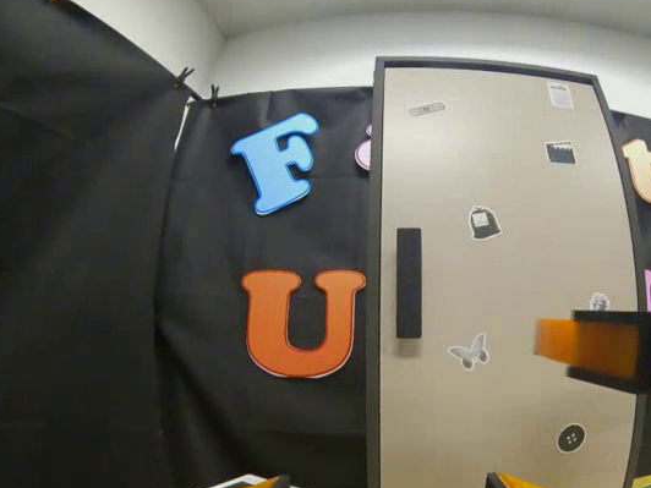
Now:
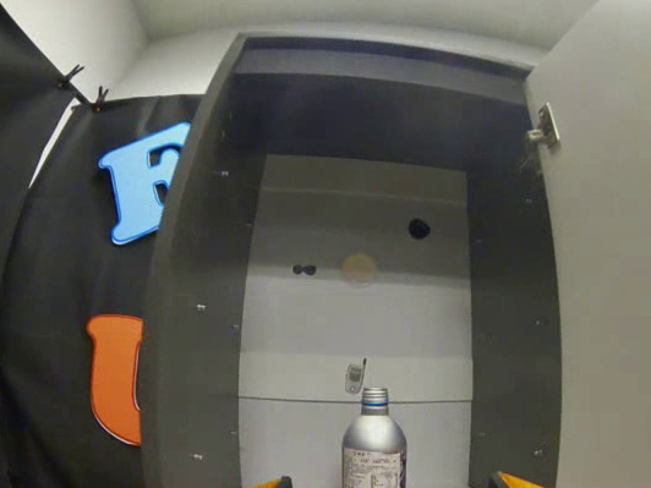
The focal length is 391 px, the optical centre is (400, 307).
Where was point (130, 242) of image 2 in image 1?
[272, 212]
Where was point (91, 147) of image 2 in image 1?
[219, 137]
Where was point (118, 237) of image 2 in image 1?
[260, 209]
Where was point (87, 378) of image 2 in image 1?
[243, 326]
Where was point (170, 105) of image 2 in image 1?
[284, 99]
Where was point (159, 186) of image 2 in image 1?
[292, 166]
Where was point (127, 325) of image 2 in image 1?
[282, 278]
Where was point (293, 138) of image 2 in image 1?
hidden
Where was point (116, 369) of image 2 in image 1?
[272, 316]
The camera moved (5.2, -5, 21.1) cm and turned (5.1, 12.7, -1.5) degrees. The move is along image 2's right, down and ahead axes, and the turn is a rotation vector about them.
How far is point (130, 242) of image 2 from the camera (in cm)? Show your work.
In image 1: (272, 212)
Lens distortion: too large to triangulate
Depth ≈ 71.1 cm
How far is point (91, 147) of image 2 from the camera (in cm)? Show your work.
In image 1: (219, 137)
Lens distortion: too large to triangulate
Depth ≈ 75.3 cm
